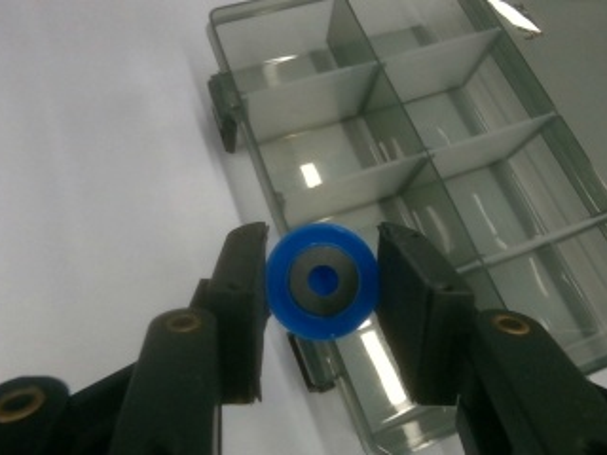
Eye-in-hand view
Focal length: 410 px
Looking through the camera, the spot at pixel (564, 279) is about 8.0 in away.
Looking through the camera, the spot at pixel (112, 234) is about 7.4 in away.
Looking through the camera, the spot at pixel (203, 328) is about 2.5 in away.
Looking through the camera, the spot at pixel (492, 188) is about 8.5 in away.
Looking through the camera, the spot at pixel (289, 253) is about 3.4 in away.
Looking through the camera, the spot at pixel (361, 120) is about 8.6 in away.
